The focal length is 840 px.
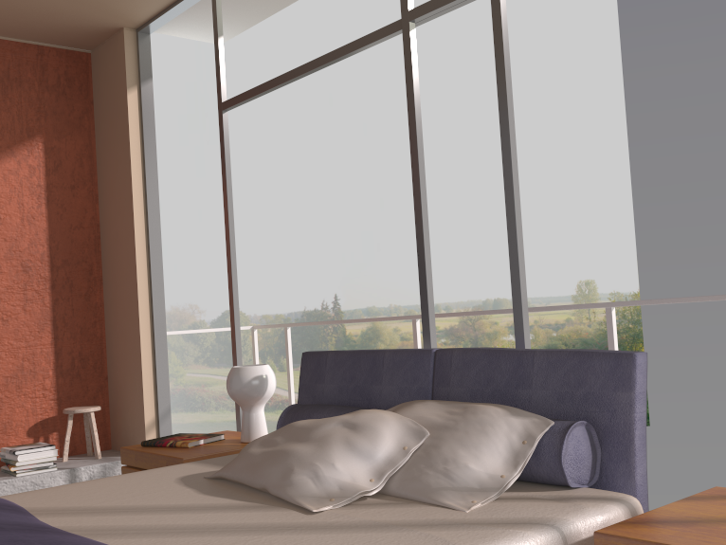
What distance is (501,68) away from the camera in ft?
11.0

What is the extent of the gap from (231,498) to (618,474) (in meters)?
1.15

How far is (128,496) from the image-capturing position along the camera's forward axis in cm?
271

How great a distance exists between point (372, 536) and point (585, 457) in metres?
0.71

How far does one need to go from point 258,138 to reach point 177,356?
20.4 feet

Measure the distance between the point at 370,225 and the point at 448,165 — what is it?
2.68m

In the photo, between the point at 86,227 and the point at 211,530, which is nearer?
the point at 211,530

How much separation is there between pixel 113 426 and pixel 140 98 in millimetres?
2312

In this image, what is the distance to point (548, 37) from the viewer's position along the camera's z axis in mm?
22917

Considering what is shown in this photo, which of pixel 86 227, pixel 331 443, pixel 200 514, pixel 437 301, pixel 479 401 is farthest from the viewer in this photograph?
pixel 437 301

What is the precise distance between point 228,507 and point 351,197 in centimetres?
2050

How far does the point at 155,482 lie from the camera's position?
292 centimetres

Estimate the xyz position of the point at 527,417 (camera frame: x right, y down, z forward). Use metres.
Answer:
(0.48, 0.42, 2.44)

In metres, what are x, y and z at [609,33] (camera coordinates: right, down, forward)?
(6.80, -6.58, 22.91)

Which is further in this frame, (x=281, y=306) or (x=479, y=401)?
(x=281, y=306)

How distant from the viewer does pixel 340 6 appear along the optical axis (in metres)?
23.0

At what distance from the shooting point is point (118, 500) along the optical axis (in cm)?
265

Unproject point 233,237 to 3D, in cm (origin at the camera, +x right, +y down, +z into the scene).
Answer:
(-77, -21, 504)

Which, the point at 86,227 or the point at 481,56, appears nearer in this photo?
the point at 86,227

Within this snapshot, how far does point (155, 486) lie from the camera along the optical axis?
2844 mm

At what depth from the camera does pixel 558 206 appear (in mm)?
22657

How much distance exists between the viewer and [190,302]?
22.7 metres

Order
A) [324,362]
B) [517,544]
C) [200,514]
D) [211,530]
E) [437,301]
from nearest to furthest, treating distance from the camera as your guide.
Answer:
[517,544] → [211,530] → [200,514] → [324,362] → [437,301]
